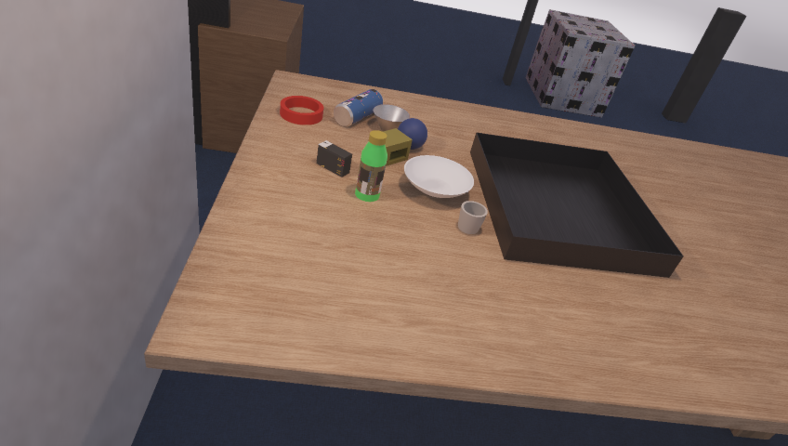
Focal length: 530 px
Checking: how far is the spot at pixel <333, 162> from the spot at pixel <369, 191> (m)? 0.109 m
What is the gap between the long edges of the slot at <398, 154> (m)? 0.024 m
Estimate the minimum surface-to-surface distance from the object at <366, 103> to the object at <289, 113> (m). 0.023 m
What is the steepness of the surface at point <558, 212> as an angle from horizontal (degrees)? 0 degrees
